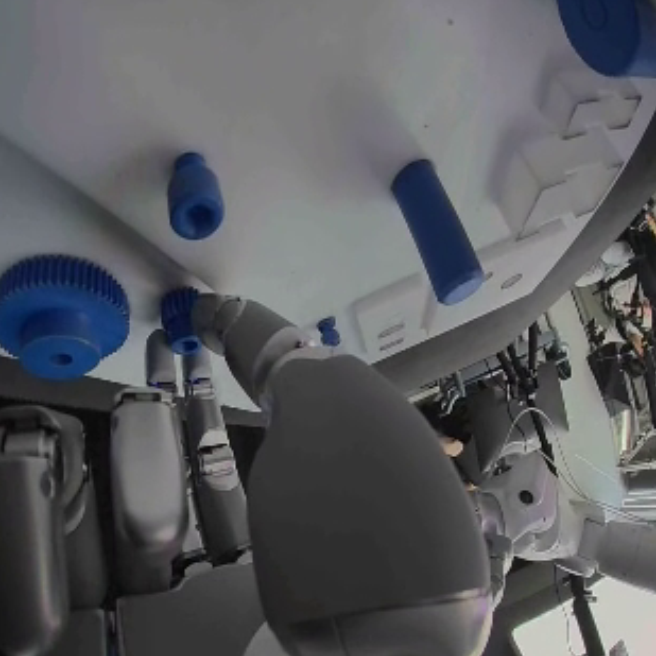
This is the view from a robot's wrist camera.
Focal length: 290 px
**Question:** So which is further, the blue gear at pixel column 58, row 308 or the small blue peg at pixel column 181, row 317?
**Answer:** The small blue peg

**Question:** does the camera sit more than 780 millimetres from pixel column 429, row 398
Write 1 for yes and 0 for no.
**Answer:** 1

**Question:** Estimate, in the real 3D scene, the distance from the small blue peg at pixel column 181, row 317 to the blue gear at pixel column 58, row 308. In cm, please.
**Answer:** About 5.3 centimetres

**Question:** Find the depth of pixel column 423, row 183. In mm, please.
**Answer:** About 90 millimetres

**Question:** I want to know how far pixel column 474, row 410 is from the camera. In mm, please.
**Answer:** About 1482 millimetres

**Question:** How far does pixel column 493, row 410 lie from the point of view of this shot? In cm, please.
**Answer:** About 142.3 centimetres

